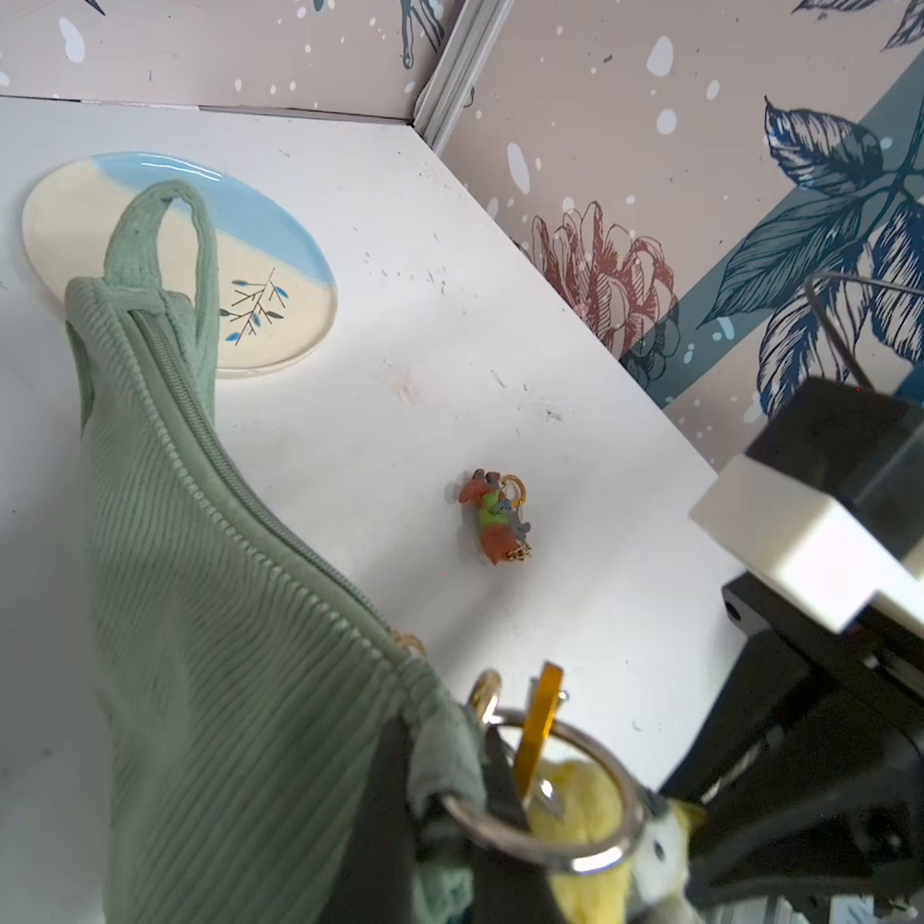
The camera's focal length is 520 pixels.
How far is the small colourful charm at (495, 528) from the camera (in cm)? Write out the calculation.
True size ~ 7.1 cm
Endpoints: (489, 471), (499, 560)
Apparent size = sqrt((499 - 489)**2 + (560 - 471)**2) = 90 px
Depth = focal length * true size / apparent size = 520 * 7.1 / 90 = 41.0 cm
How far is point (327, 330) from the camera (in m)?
0.41
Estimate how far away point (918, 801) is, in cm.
13.3
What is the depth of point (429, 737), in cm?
8.3
